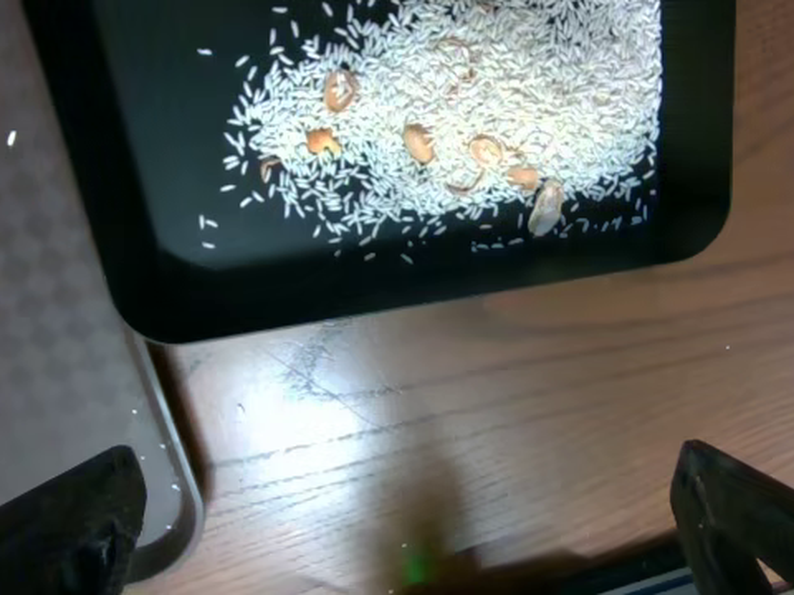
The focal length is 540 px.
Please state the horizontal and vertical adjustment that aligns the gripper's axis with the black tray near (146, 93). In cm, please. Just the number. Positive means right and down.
-11.3, -5.4

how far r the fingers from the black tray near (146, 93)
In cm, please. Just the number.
22.1

